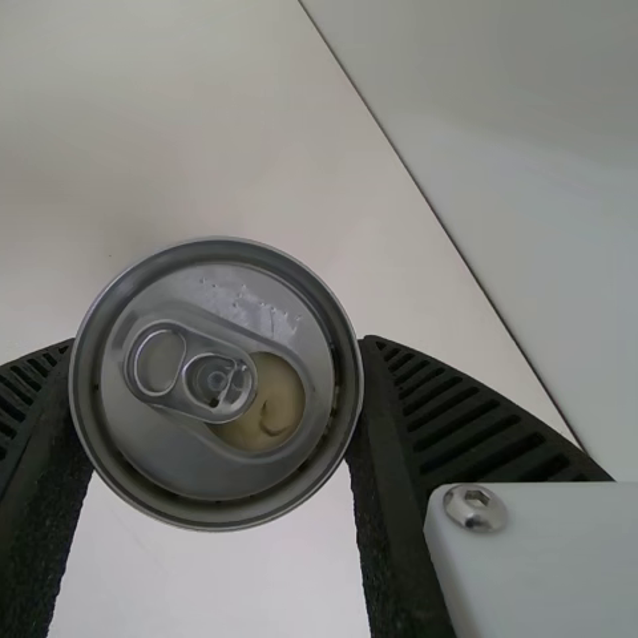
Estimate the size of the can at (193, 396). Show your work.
Actual size ~ 5.4 cm
Endpoints: (86, 450), (347, 320)
Size in pixels = sqrt((347 - 86)**2 + (450 - 320)**2) = 292 px
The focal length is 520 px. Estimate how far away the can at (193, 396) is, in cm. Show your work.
Distance = focal length * actual size / size in pixels = 520 * 5.4 / 292 = 9.6 cm
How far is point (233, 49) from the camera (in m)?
0.253
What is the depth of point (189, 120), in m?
0.250
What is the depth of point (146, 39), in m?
0.249
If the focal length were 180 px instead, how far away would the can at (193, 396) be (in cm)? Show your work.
Distance = focal length * actual size / size in pixels = 180 * 5.4 / 292 = 3.3 cm
